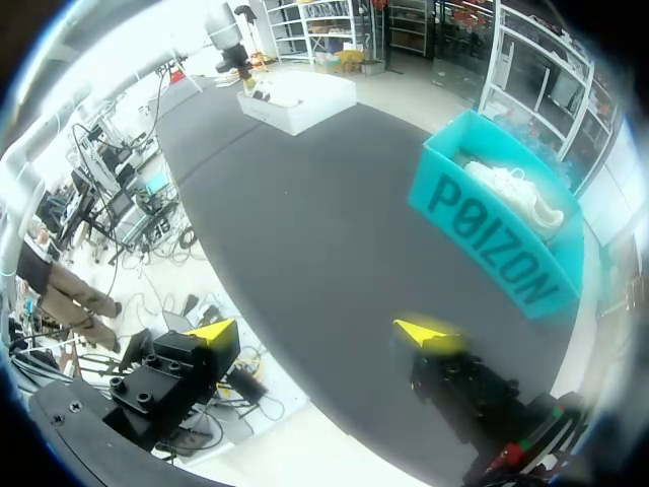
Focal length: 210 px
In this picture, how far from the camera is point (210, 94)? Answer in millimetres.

approximately 1042 millimeters

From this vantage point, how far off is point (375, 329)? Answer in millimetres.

approximately 332 millimeters

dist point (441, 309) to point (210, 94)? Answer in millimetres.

approximately 1640 millimeters

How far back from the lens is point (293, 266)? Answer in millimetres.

approximately 404 millimeters

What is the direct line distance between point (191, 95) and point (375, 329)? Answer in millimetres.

approximately 1970 millimeters

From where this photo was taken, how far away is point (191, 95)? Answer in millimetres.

approximately 1195 millimeters

